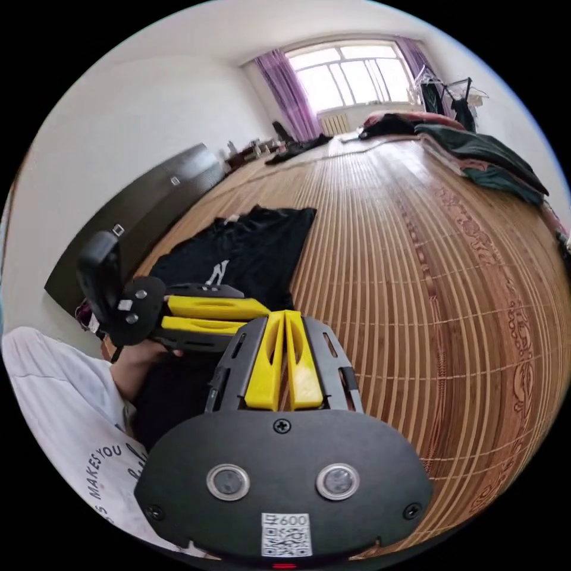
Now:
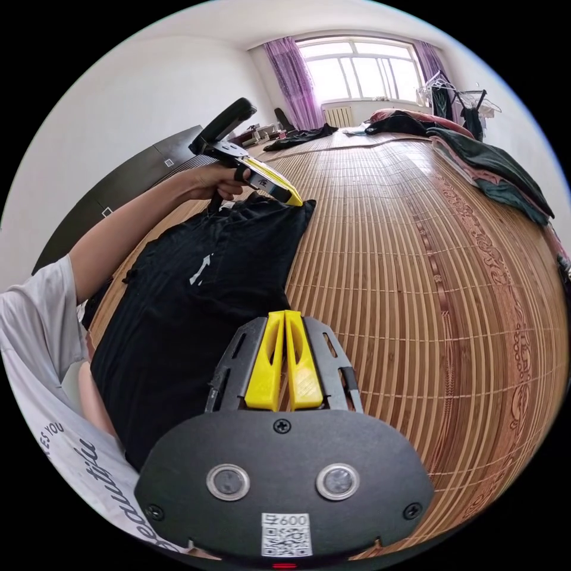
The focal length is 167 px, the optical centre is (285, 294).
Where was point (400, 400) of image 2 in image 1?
[392, 382]
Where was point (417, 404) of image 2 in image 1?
[409, 385]
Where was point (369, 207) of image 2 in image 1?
[360, 209]
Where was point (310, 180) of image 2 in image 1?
[306, 189]
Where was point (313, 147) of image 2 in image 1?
[309, 157]
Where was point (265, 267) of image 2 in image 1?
[267, 271]
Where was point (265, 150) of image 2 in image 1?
[266, 163]
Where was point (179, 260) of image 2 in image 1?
[191, 270]
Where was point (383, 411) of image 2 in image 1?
[376, 393]
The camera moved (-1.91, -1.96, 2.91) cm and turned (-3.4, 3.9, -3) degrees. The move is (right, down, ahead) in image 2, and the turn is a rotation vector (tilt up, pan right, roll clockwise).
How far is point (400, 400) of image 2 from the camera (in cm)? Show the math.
Same point in image 1: (392, 382)
Lens distortion: too large to triangulate
Estimated depth ≈ 12.8 cm
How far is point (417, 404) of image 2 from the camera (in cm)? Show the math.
Same point in image 1: (409, 385)
Lens distortion: too large to triangulate
Estimated depth ≈ 11.8 cm
